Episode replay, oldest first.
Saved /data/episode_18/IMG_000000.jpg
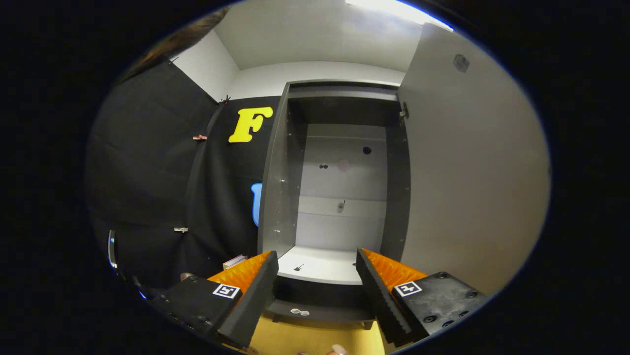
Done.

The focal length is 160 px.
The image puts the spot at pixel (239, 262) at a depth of 49.4 centimetres.
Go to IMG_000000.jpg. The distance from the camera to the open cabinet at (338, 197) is 59.4 centimetres.
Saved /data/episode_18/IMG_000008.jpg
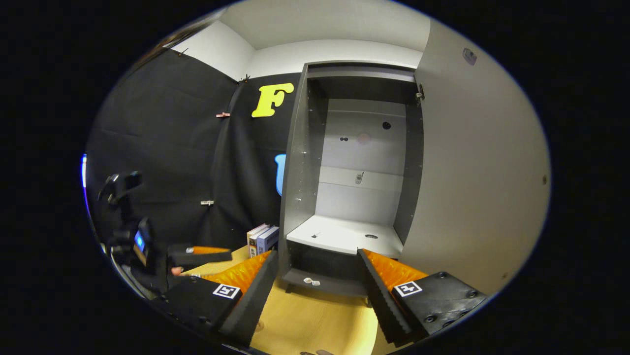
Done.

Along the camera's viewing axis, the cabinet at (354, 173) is 61.7 centimetres out.
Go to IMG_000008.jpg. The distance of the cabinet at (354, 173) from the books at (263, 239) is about 45.8 centimetres.
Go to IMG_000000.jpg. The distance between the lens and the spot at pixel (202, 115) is 84.5 centimetres.
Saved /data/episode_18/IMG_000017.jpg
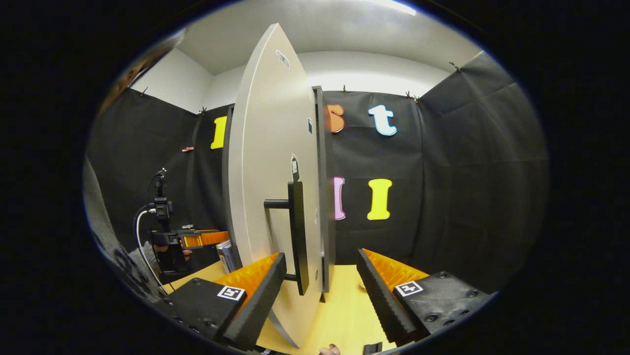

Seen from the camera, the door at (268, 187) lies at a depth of 17.2 centimetres.
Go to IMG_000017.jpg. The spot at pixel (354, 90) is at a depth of 100.5 centimetres.
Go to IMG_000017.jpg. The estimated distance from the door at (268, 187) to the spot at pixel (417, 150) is 109.8 centimetres.
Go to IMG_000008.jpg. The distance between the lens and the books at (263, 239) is 53.1 centimetres.
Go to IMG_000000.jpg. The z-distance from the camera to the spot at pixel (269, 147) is 37.6 centimetres.
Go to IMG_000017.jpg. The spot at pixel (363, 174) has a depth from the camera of 95.9 centimetres.
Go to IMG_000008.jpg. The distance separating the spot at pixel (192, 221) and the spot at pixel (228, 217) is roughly 27.5 centimetres.
